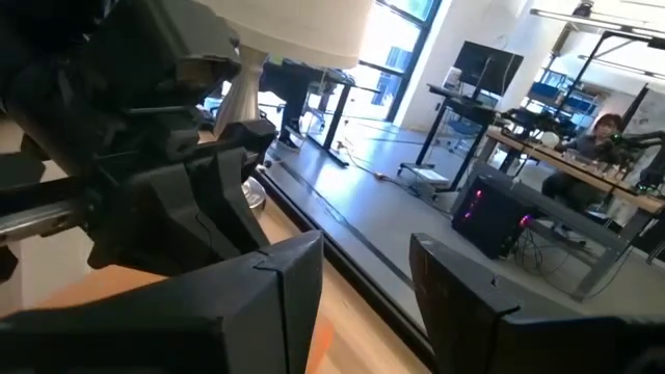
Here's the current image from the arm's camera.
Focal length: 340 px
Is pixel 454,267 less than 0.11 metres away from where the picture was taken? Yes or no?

Yes.

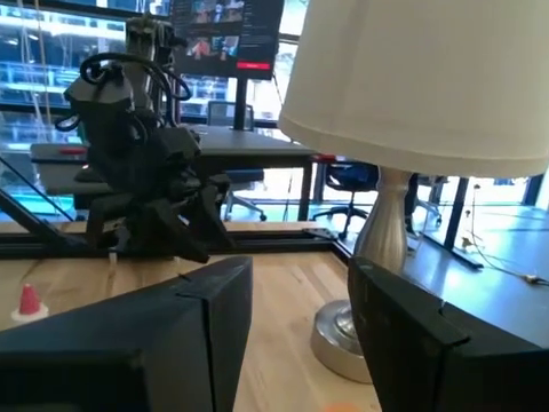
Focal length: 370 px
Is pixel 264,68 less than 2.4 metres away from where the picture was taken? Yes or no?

Yes.

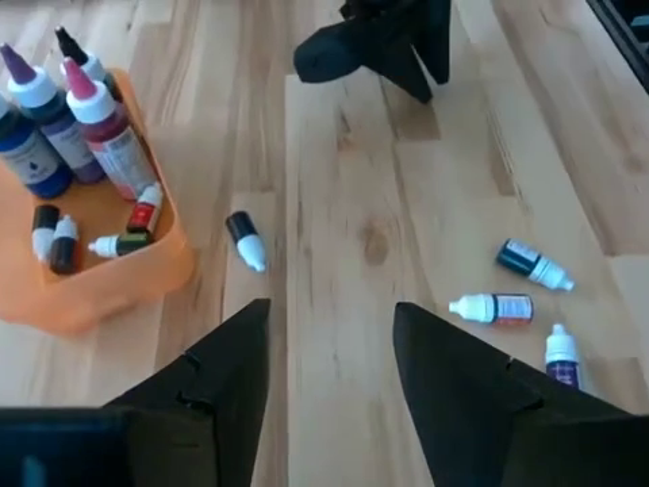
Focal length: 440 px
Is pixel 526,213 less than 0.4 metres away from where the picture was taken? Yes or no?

Yes.

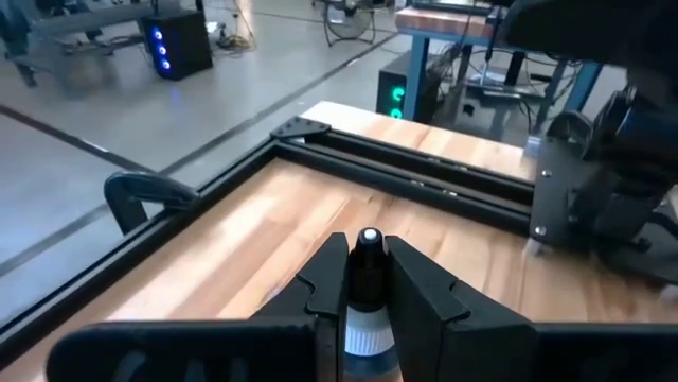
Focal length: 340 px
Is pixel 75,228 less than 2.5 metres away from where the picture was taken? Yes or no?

Yes.

